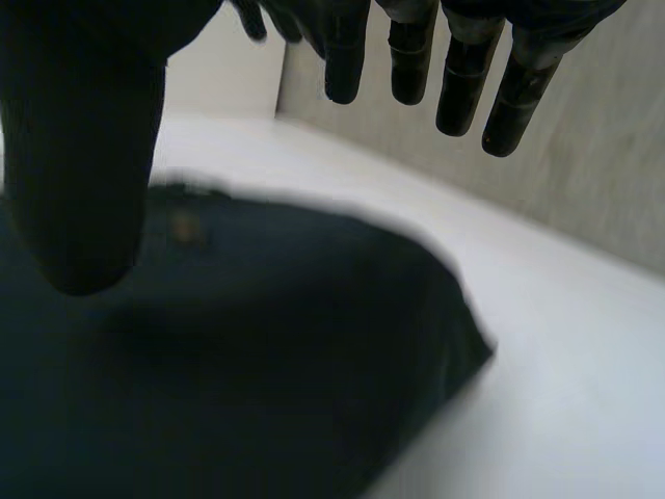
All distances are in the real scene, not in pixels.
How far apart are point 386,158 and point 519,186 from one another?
247 mm

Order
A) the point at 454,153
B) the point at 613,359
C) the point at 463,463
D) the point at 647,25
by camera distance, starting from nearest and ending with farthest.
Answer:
the point at 463,463 < the point at 613,359 < the point at 647,25 < the point at 454,153

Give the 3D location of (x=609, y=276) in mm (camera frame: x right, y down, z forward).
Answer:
(349, 37, 505)

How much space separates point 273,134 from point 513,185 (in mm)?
439

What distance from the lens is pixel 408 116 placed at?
0.720 metres

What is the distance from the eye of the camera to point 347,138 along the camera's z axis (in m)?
0.823

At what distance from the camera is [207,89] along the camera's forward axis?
2.619ft

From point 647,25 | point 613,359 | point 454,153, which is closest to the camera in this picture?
point 613,359

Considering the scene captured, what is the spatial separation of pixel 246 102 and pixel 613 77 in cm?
65.1

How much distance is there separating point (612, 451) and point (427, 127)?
55.4cm

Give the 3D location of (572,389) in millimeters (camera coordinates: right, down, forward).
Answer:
(183, 108, 306)

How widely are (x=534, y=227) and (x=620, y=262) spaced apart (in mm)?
117

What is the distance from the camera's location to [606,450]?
259mm

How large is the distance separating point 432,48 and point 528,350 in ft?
1.722

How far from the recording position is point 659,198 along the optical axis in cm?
50.4

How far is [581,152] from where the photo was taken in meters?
0.552

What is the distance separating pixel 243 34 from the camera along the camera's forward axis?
31.17 inches

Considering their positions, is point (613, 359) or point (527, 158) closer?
point (613, 359)

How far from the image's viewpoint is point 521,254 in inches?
20.16

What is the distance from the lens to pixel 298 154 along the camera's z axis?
70.7cm

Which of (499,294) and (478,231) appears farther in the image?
(478,231)

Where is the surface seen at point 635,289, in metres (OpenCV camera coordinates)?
(0.365, 0.052, 0.483)

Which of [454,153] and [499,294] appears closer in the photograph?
[499,294]
